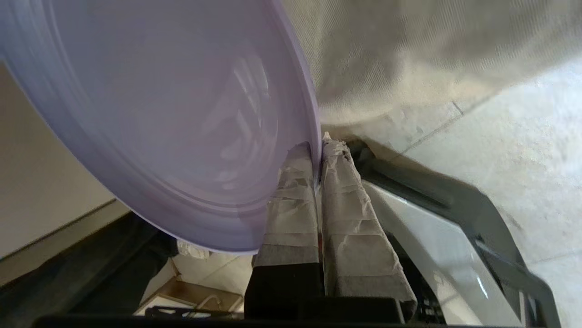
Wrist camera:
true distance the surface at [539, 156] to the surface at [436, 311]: 329 millimeters
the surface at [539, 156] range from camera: 509 millimeters
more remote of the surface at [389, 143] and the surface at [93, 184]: the surface at [389, 143]
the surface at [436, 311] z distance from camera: 455 millimeters
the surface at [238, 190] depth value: 198 millimeters
